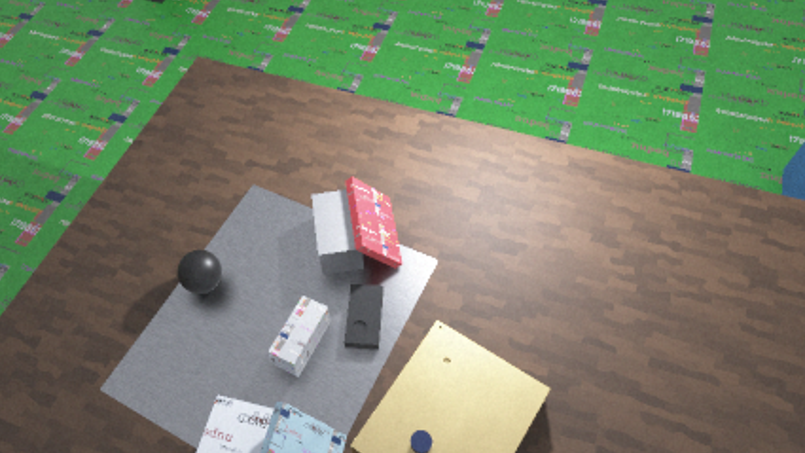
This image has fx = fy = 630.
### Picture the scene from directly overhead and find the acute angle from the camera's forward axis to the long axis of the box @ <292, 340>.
27°

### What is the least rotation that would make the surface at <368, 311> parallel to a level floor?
1°

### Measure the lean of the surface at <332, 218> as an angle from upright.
90°

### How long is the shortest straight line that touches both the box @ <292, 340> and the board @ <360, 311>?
1.0 inches

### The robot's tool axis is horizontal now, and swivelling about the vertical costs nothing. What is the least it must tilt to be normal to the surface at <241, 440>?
90°

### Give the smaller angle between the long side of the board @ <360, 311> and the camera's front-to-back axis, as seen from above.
4°

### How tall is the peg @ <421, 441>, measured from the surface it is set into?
0.4 inches

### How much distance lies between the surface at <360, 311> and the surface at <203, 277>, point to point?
9.3 inches

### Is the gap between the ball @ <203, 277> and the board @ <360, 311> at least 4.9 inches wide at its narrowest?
Yes

